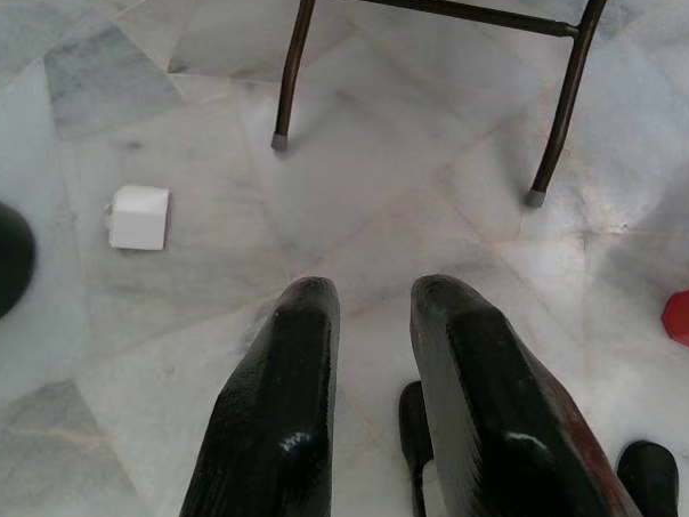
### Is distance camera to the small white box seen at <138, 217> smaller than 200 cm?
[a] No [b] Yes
b

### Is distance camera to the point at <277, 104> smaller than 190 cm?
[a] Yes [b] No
a

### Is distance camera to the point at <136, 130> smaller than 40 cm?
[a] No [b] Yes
a

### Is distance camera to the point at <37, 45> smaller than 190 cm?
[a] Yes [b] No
a

